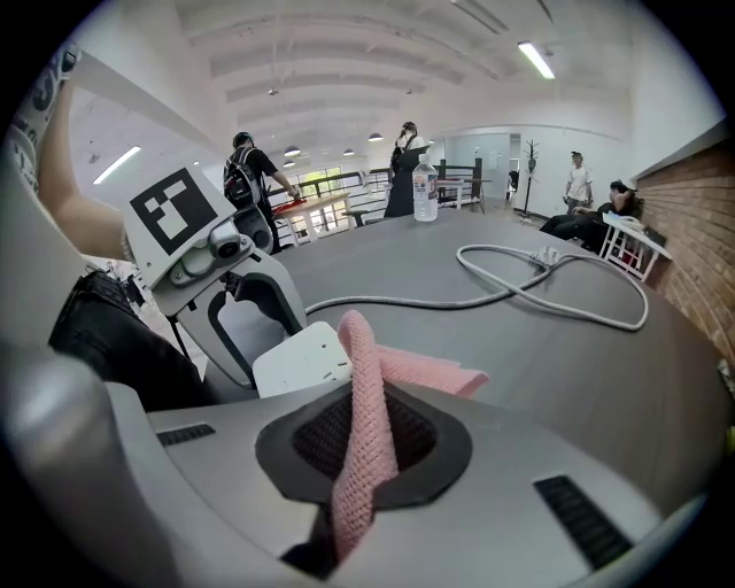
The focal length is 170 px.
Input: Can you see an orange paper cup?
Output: No.
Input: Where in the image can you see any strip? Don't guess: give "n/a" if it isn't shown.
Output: <302, 358>
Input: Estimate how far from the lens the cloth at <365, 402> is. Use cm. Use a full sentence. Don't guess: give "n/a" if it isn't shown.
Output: The cloth at <365, 402> sits 7.6 centimetres from the camera.
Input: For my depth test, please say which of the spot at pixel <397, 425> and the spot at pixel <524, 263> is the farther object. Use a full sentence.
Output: Of the spot at pixel <397, 425> and the spot at pixel <524, 263>, the one with the larger depth is the spot at pixel <524, 263>.
